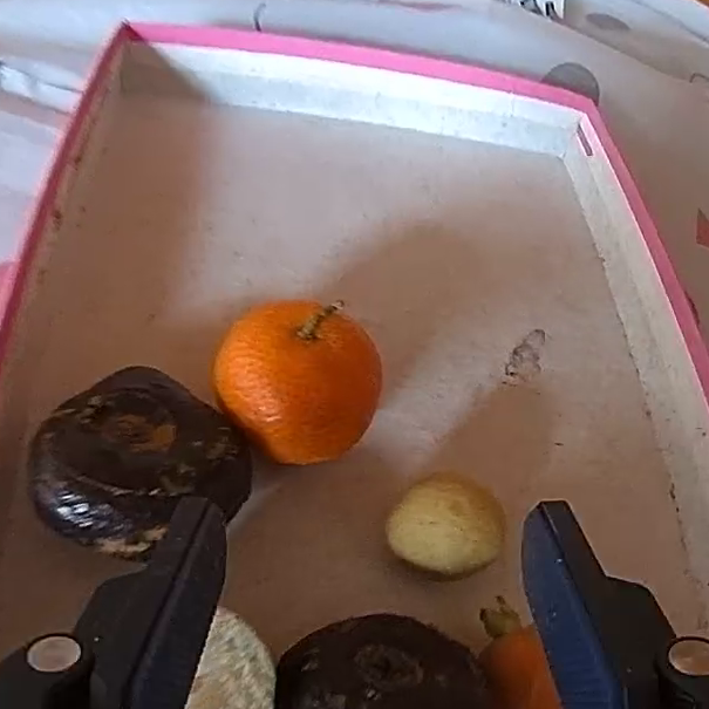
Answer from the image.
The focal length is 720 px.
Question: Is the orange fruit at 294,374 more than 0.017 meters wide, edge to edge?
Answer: Yes.

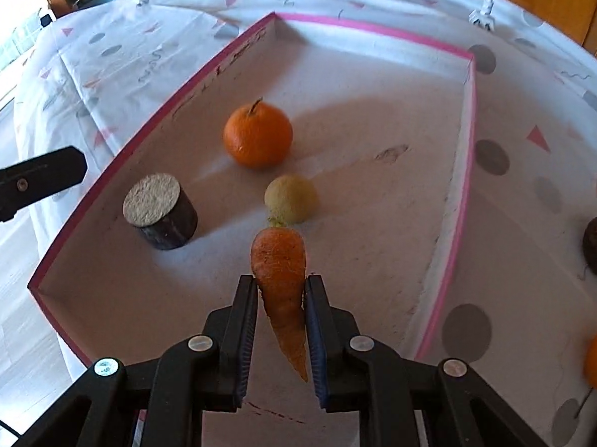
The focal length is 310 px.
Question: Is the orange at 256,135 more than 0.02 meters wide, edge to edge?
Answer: Yes.

